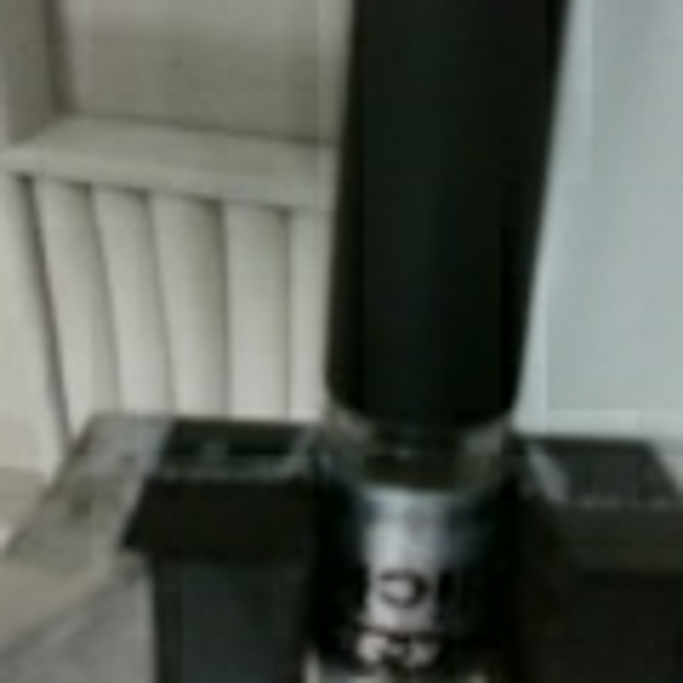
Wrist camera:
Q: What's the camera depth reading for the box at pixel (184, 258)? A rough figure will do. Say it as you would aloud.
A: five inches
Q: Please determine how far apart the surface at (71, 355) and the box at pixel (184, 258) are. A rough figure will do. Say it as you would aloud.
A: one inch
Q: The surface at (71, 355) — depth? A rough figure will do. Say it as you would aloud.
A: six inches
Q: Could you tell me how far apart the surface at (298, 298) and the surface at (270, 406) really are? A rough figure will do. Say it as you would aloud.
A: one inch
